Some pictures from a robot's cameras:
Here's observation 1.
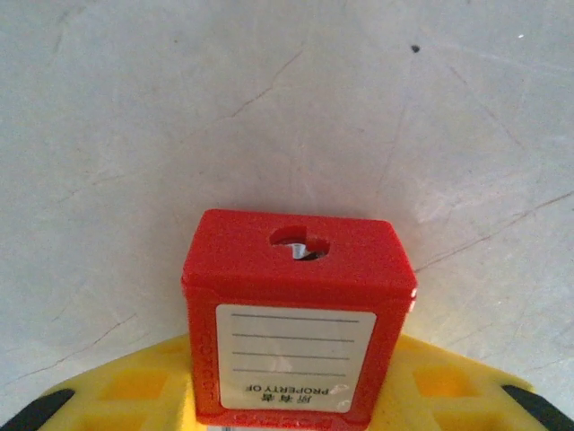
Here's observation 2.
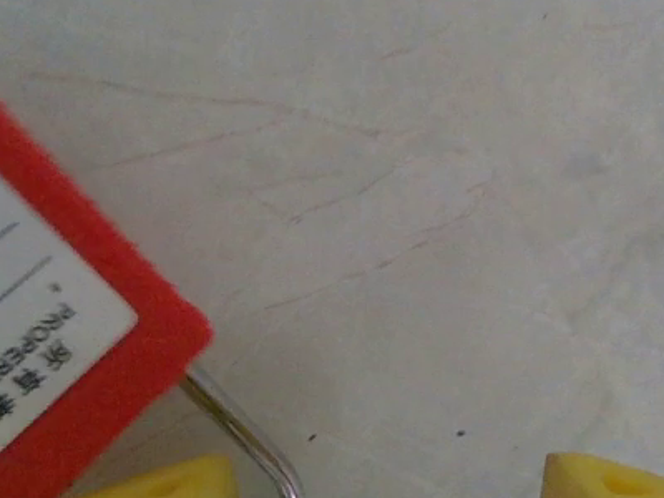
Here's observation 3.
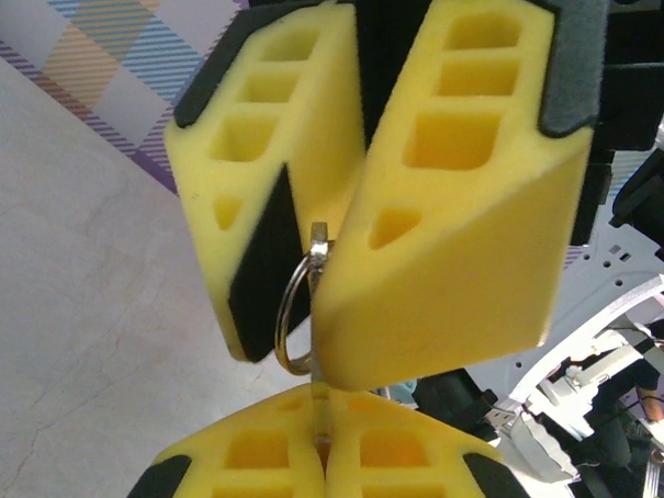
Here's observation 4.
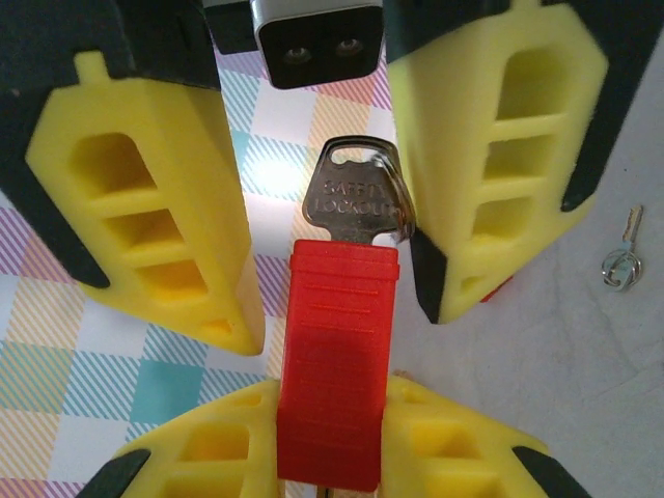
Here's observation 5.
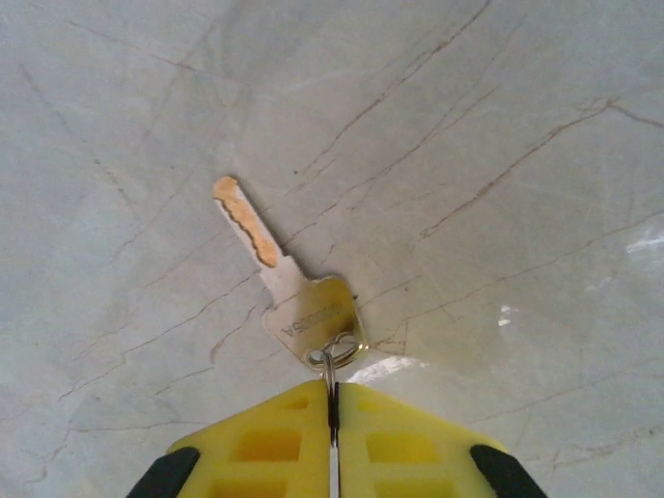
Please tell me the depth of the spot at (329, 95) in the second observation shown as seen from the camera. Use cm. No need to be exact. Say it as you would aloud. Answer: Eleven centimetres
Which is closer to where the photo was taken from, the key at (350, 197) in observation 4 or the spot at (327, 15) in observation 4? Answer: The key at (350, 197) in observation 4
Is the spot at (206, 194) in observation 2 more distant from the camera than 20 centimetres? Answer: No
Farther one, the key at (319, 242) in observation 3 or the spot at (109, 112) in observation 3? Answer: The spot at (109, 112) in observation 3
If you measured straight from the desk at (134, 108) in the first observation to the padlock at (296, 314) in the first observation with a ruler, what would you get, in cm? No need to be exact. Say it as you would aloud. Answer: Five centimetres
